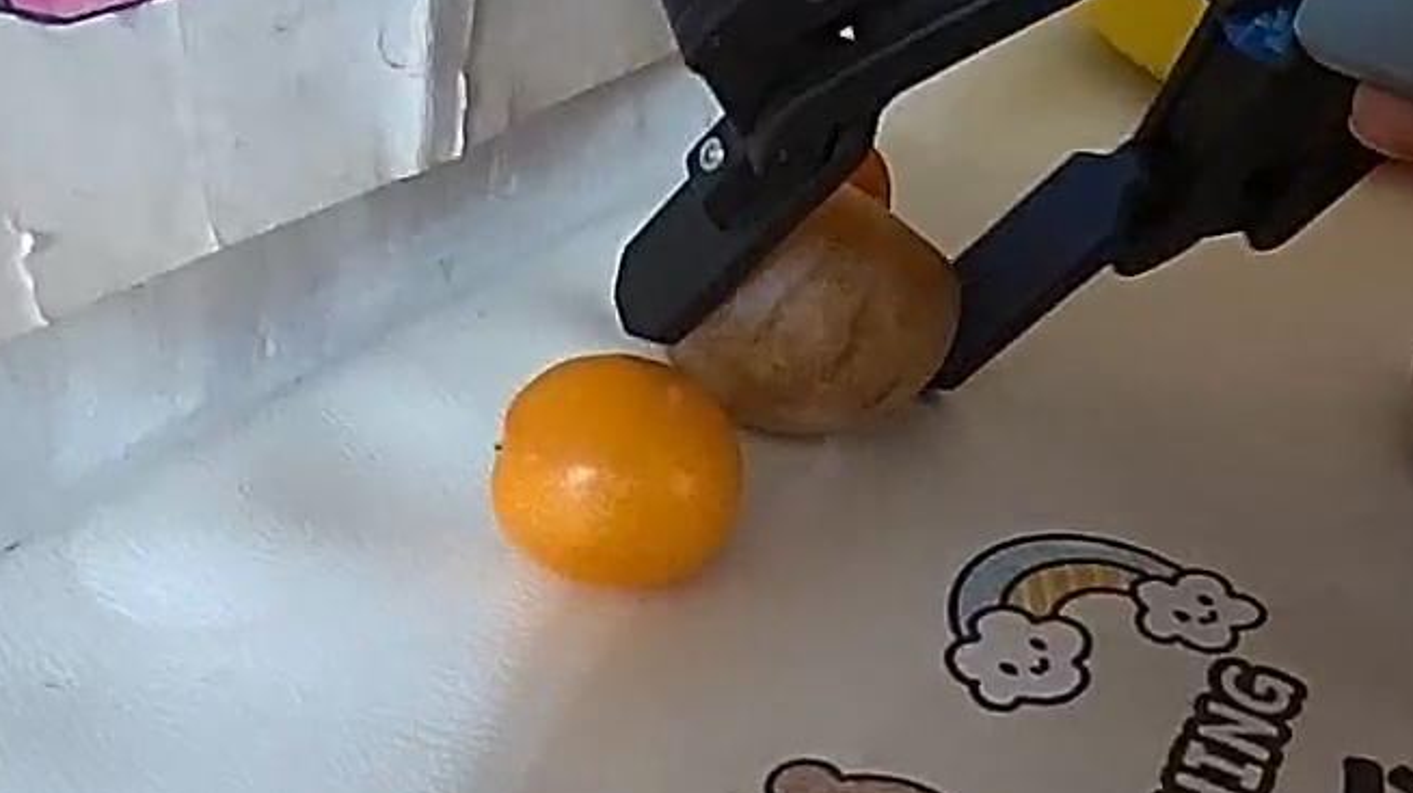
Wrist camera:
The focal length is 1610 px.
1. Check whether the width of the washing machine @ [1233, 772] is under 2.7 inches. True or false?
washing machine not found
